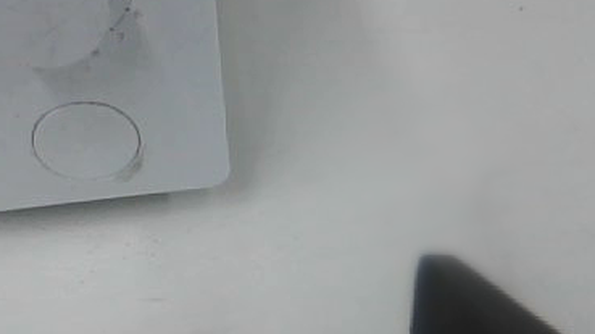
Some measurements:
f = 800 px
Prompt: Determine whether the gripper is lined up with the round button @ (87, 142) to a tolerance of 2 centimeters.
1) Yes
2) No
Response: 2

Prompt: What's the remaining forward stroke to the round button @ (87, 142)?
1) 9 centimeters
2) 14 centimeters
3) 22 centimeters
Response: 2

